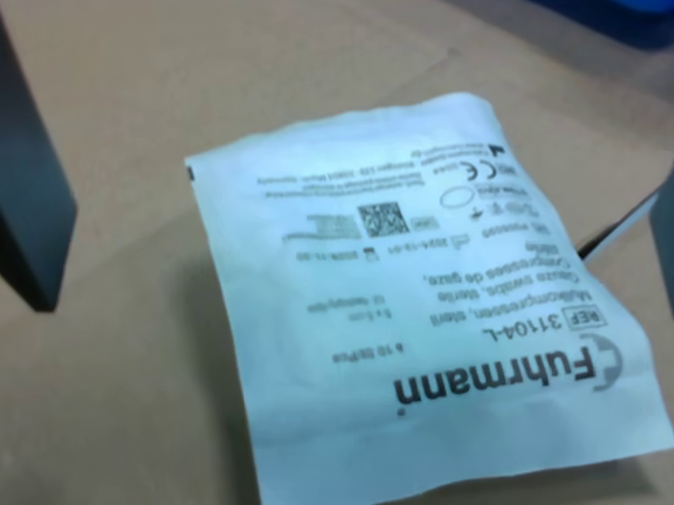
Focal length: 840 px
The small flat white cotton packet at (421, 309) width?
67 millimetres
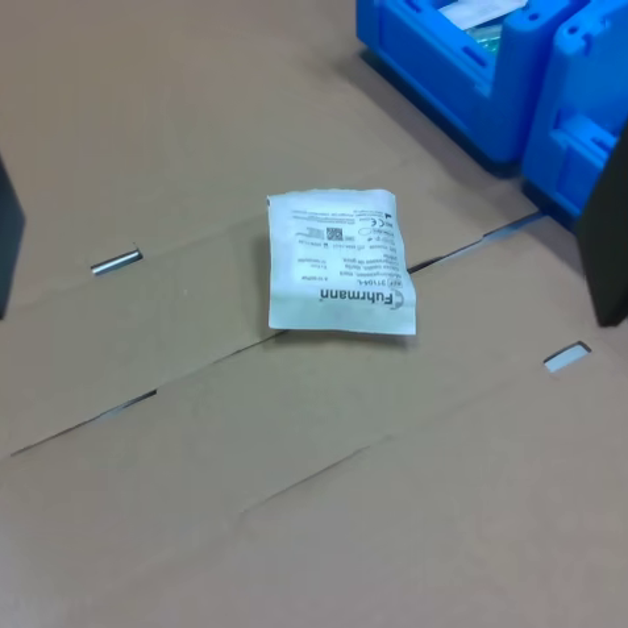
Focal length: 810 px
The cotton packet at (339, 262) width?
69 millimetres
